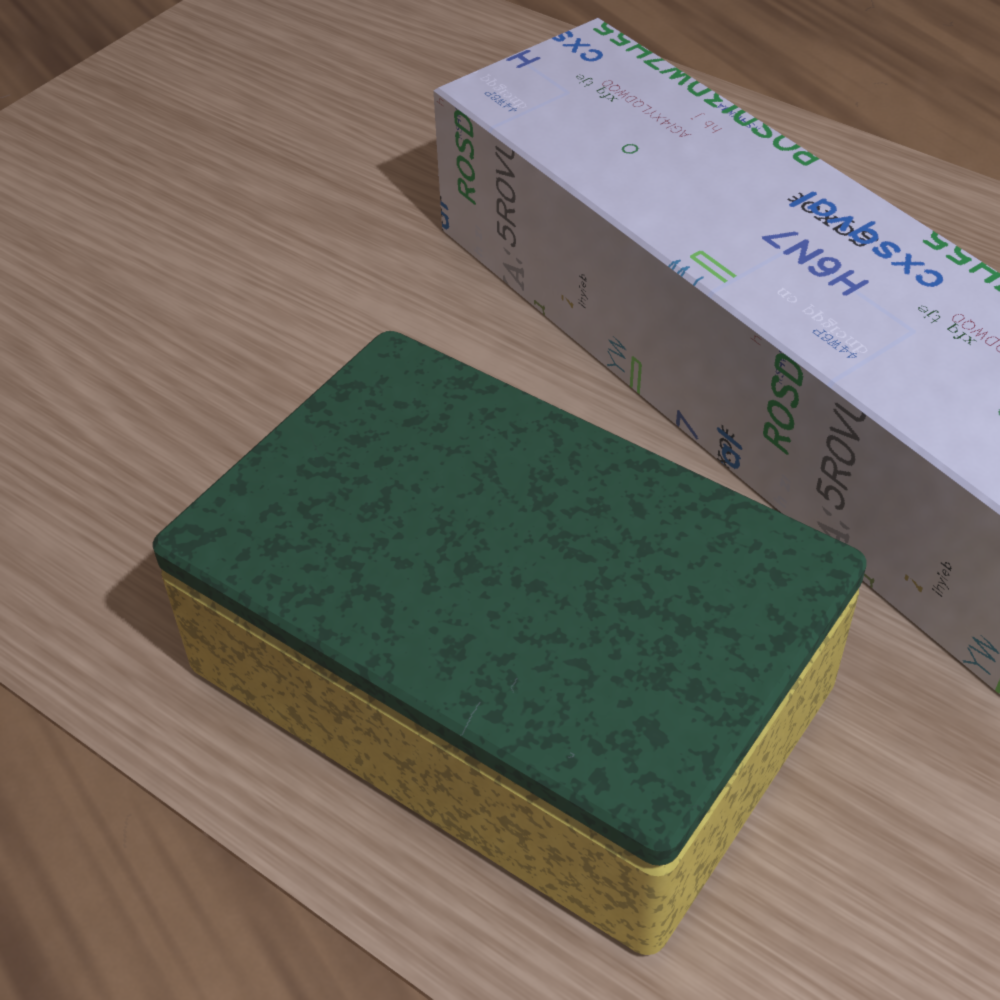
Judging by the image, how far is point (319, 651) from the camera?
21.2 cm

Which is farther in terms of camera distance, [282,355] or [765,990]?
[282,355]

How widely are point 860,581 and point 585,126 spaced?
11.9cm

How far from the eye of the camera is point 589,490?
23.0 cm

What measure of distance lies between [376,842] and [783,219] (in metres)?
0.14

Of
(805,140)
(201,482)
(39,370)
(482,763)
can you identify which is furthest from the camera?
(805,140)

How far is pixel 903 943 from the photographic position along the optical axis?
0.707 feet

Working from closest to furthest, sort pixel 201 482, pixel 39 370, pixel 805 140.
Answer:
1. pixel 201 482
2. pixel 39 370
3. pixel 805 140

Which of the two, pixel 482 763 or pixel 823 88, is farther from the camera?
pixel 823 88

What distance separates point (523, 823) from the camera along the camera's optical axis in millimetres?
208

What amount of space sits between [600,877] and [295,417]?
3.60 inches

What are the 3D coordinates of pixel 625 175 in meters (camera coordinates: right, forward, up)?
(0.024, 0.280, 0.063)

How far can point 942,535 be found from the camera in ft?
0.77

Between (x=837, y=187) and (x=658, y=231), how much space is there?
37 millimetres

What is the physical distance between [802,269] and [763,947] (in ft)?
0.39

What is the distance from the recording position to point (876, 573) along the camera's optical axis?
256mm

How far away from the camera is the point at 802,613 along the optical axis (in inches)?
8.38

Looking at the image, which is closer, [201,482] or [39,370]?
[201,482]

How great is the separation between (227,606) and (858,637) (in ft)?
0.36

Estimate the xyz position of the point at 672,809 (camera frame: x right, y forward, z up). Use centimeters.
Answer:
(2.3, 19.2, -4.1)

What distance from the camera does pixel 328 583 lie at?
0.717 ft

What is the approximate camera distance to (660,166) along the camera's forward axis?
0.924 feet

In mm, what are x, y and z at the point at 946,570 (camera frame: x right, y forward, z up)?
(74, 239, -12)
